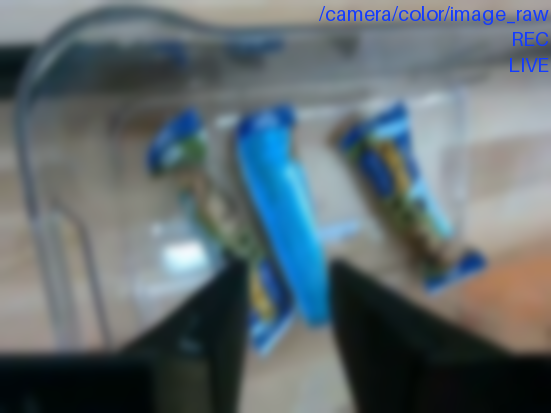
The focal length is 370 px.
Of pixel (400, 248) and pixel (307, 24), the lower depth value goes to pixel (307, 24).
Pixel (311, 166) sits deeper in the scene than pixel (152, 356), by 18.9 cm.
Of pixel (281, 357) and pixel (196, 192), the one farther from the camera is pixel (281, 357).
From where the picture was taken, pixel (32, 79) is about 16.4 cm away.
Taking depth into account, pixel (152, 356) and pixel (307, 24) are 19.9 cm apart.
